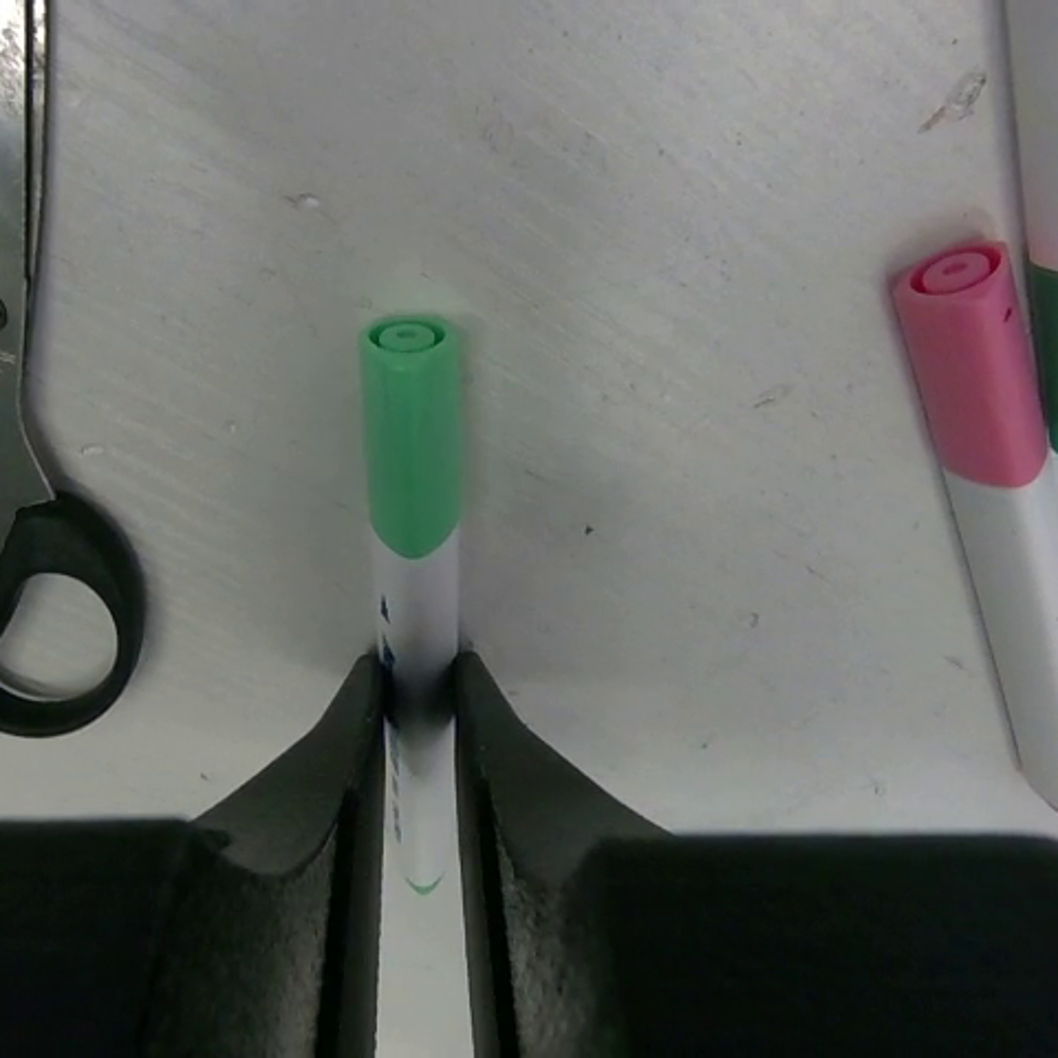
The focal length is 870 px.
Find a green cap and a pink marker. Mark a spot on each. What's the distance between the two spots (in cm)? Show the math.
Green cap: pixel (408, 351), depth ≈ 10.4 cm
Pink marker: pixel (957, 307), depth ≈ 9.9 cm
Offset in the image plane ≈ 6.4 cm
Depth offset = 10.4 - 9.9 = 0.5 cm
Total distance = sqrt(offset in the image plane^2 + depth offset^2) = sqrt(6.4^2 + 0.5^2) = 6.4 cm
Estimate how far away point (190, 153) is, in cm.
9.6
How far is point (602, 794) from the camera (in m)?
0.082
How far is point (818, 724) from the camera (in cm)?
15.8
